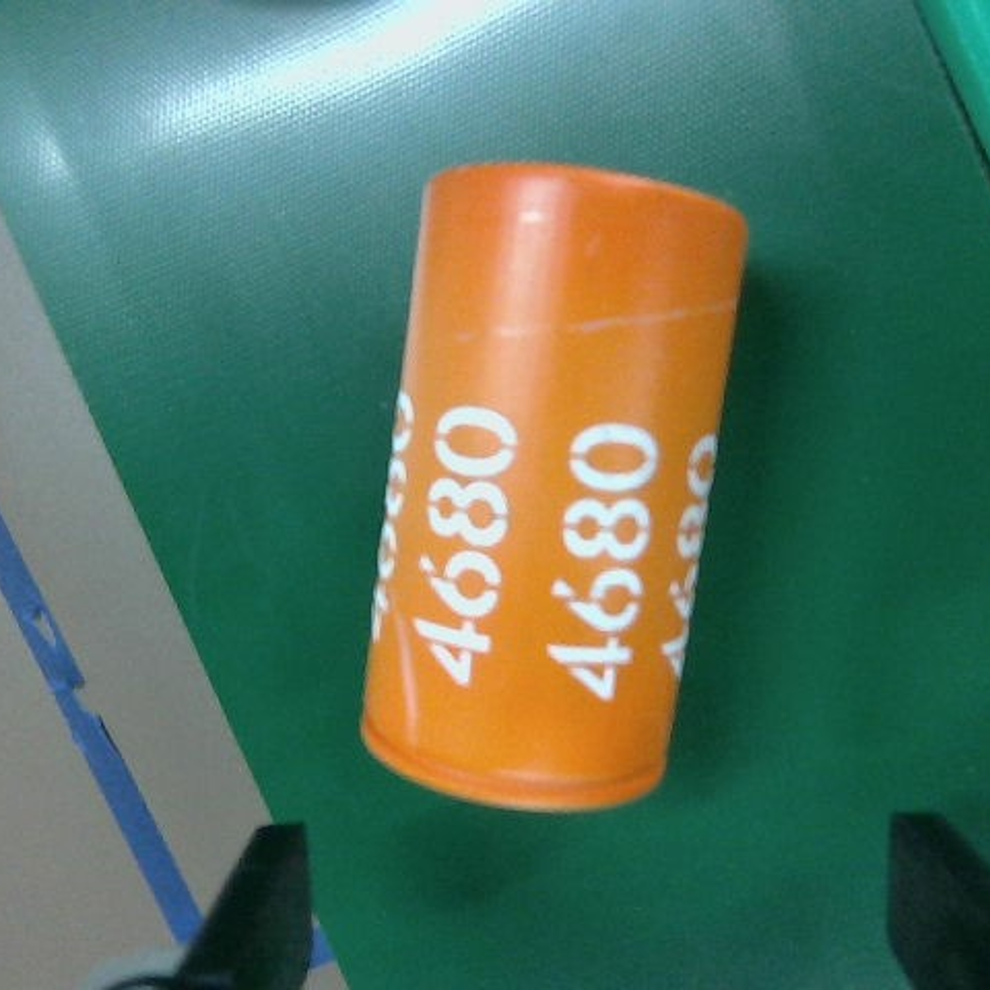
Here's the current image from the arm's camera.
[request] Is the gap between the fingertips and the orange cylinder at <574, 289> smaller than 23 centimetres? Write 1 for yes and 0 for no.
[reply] 1
